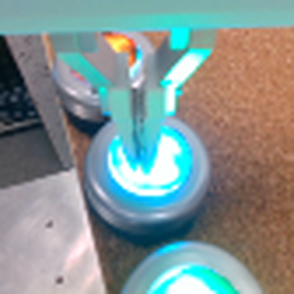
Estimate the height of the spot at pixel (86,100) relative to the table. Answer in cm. 3.3
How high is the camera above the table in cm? 20.7
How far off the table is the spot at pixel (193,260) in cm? 3.5
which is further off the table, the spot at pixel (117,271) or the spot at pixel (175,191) spot at pixel (175,191)
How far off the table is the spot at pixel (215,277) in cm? 4.0
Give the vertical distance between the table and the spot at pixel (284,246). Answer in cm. 0.0
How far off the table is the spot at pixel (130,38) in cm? 3.9
